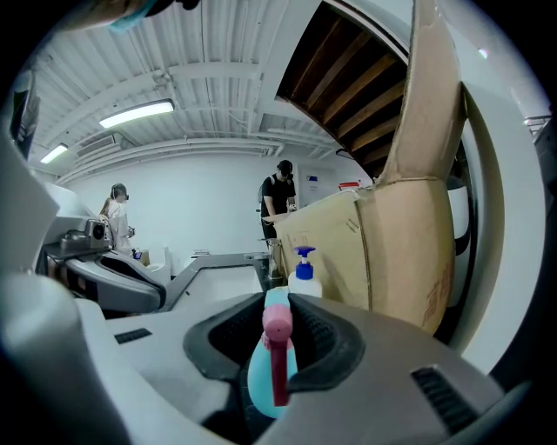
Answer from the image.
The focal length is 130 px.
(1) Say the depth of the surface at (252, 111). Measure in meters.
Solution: 1.417 meters.
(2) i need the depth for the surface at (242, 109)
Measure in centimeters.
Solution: I'd estimate 142.3 centimeters.
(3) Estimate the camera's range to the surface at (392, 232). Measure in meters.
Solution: It's about 0.112 meters away.
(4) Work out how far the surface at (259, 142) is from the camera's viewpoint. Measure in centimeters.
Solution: Around 209.5 centimeters.
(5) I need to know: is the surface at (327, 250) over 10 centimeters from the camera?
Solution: yes
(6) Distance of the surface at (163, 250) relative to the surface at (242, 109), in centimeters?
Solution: 249.6 centimeters
